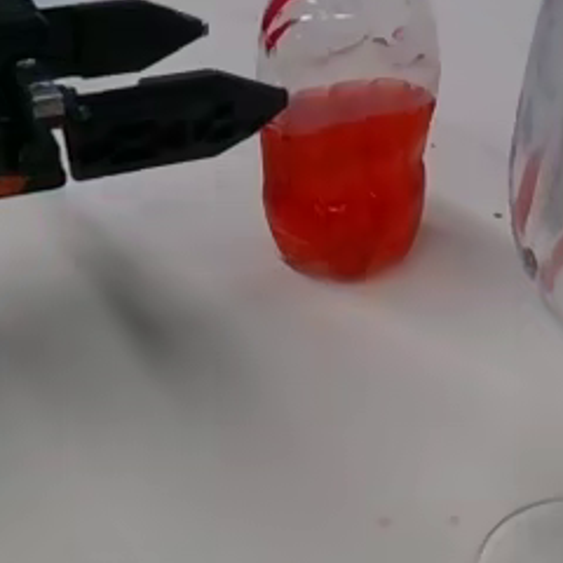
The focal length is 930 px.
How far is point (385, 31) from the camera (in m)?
0.318
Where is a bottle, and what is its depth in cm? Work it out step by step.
Location: (348, 24)
Opposite edges: (259, 71), (437, 71)
Span in pixels = 437 − 259 = 178 px
Real span ≈ 6.5 cm
Depth = focal length × real span ÷ span in pixels = 930 × 6.5 ÷ 178 = 34.0 cm
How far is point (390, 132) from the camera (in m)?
0.333
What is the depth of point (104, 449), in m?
0.310
